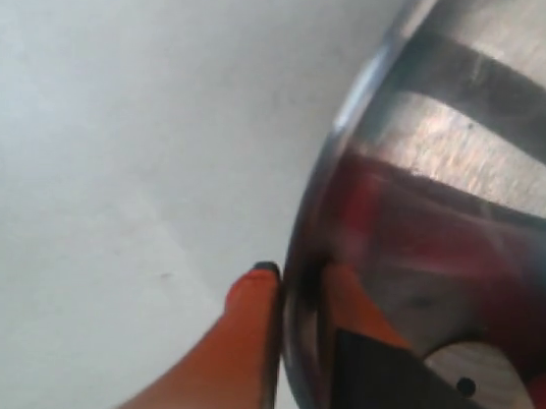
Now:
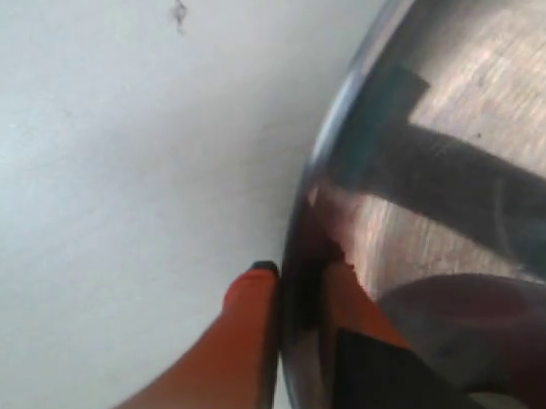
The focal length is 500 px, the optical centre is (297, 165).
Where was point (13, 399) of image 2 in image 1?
out of view
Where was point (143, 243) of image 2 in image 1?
out of view
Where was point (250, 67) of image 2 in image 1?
out of view
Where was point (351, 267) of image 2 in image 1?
moved
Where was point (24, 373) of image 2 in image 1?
out of view
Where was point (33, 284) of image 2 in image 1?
out of view
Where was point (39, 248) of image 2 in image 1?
out of view
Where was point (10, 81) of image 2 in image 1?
out of view
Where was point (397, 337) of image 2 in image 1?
on the gripper
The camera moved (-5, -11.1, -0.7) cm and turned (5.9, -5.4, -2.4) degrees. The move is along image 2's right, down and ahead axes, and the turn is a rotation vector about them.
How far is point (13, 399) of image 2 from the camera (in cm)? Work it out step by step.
Match in image 1: out of view, so can't triangulate
Depth ≈ 14.2 cm
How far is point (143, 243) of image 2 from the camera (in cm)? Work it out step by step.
Match in image 1: out of view, so can't triangulate
Depth ≈ 12.9 cm
